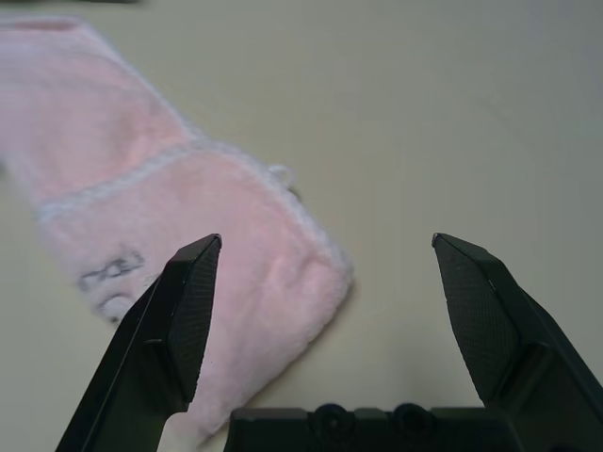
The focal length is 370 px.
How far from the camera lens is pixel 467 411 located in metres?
0.06

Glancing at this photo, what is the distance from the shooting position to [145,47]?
0.31 metres

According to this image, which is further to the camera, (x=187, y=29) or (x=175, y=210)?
(x=187, y=29)

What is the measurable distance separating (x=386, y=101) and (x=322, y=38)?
8.8 centimetres

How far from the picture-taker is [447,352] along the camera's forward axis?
226 mm

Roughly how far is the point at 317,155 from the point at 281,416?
9.24 inches

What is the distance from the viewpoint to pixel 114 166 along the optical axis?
230 millimetres

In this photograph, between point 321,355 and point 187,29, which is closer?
point 321,355

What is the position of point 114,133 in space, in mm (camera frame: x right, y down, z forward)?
(-120, -61, 244)

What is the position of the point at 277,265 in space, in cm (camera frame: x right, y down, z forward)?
(-1.1, 2.3, 21.4)

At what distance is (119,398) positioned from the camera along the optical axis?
6.8 centimetres

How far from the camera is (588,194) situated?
0.29 metres

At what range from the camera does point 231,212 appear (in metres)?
0.23

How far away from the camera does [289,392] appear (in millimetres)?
194

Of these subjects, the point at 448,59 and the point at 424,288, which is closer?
the point at 424,288

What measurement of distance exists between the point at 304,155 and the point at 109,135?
13.4 centimetres

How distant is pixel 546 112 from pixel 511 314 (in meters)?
0.32

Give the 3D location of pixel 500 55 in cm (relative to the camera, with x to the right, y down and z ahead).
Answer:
(19.6, -16.3, 35.1)

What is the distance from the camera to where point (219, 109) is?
287mm

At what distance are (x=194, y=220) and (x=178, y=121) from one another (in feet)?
0.28

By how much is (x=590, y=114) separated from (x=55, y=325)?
44.4 centimetres
